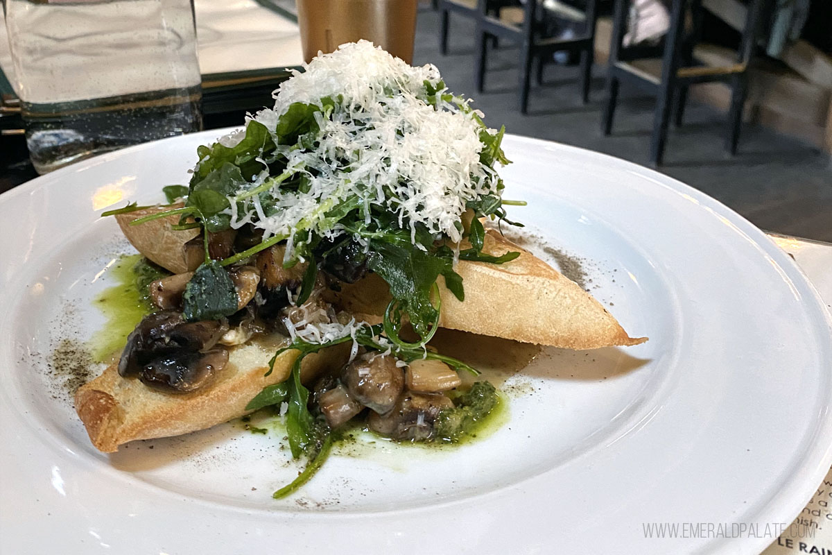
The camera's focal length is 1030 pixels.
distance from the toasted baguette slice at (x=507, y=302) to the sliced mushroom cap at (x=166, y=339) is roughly 101 millimeters
